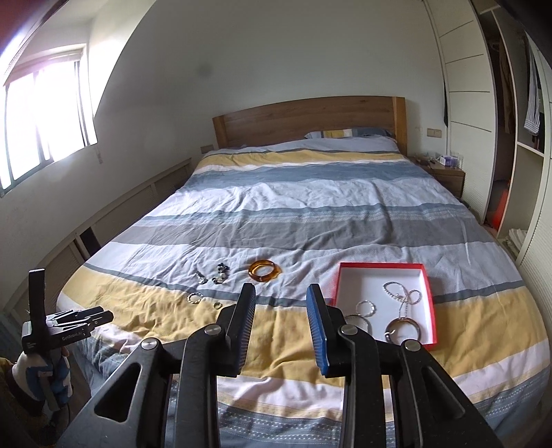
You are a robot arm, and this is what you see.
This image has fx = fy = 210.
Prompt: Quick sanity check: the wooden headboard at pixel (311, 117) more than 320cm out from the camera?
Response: Nope

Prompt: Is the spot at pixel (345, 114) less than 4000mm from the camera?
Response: Yep

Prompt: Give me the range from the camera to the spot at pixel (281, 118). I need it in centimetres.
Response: About 177.0cm

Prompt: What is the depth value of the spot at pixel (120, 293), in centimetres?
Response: About 53.3cm

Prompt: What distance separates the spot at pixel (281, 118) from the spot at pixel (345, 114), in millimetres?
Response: About 594mm

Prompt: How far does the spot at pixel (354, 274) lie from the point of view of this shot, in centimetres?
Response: About 48.0cm

